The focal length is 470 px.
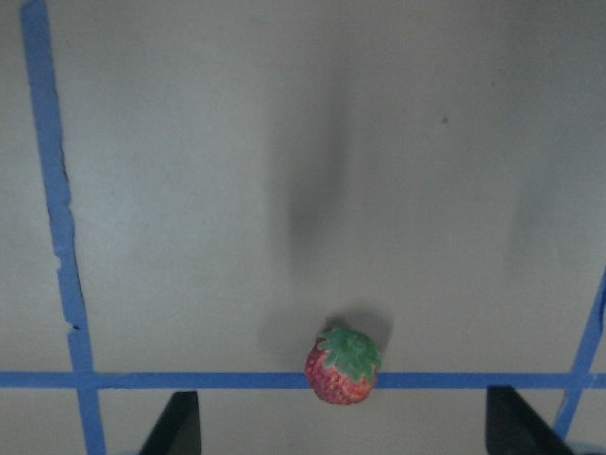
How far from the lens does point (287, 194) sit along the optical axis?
188mm

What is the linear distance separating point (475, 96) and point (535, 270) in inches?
3.27

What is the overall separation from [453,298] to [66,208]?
166 mm

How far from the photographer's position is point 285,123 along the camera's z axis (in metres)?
0.177

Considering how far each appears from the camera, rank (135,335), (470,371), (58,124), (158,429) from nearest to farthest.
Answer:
(158,429) < (58,124) < (135,335) < (470,371)

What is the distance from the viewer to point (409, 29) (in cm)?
16.8

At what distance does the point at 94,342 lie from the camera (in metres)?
0.205

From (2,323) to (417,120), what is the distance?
190 mm

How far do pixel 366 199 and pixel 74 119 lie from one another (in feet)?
0.374

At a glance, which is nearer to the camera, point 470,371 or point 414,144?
point 414,144

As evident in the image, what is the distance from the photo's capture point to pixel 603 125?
18.4cm

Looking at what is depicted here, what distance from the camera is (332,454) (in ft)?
0.789

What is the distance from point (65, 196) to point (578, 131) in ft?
0.660

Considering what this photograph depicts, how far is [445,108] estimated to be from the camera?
0.179m

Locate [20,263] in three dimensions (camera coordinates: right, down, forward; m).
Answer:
(-0.114, 0.015, 0.189)

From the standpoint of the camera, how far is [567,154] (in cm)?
18.8

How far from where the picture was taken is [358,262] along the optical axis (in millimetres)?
201

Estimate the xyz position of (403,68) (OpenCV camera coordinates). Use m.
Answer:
(0.037, -0.058, 0.172)

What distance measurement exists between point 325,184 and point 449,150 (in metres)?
0.050

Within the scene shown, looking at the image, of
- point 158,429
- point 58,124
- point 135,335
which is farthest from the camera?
point 135,335

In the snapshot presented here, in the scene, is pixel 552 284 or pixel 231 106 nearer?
pixel 231 106

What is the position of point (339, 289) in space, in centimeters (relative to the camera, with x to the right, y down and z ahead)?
(1.6, 2.7, 20.5)
